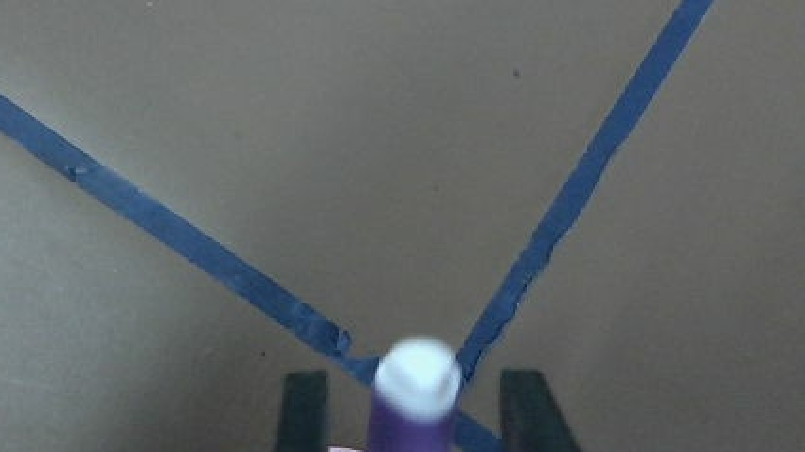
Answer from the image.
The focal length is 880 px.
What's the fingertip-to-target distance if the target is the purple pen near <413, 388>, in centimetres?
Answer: 0.6 cm
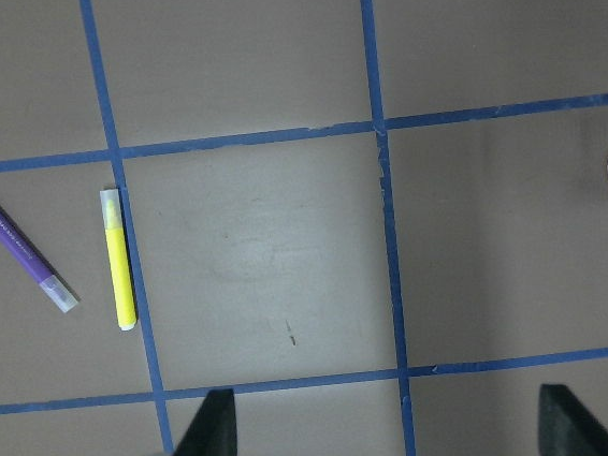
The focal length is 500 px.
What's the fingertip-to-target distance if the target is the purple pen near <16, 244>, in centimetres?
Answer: 43.4 cm
